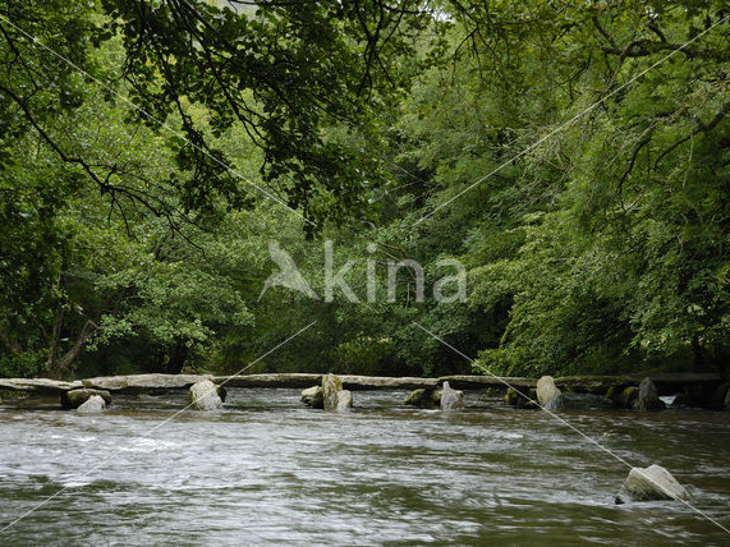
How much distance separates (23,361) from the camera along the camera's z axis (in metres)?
20.8

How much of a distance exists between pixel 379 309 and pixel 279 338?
16.5ft

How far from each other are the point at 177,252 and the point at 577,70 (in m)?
14.4

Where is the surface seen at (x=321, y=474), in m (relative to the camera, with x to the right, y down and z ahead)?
(-0.50, 2.32, 8.37)

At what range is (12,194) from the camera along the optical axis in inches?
231

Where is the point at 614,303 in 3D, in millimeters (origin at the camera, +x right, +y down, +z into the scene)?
(5660, 682, 16474)

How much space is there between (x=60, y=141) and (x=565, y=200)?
30.0 ft

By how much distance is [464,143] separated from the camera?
2166 centimetres

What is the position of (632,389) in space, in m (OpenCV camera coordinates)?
(6.11, 2.64, 16.58)

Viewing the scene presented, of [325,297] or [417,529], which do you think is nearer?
[417,529]

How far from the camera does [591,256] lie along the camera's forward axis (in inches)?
552

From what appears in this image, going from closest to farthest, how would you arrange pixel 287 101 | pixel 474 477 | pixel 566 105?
pixel 287 101 < pixel 474 477 < pixel 566 105

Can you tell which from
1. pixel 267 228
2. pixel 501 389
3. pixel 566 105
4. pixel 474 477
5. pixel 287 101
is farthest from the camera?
pixel 267 228

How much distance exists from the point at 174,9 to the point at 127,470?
5.51m

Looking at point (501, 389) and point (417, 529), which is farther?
point (501, 389)

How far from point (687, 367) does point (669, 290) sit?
7.43 m

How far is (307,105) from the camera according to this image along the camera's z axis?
18.1 ft

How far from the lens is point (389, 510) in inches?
262

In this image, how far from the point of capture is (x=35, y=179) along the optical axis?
6837 millimetres

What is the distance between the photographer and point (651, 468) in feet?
23.5

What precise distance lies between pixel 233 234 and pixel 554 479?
13237mm

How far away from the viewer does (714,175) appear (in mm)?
10872

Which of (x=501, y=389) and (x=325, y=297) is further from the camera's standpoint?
(x=325, y=297)
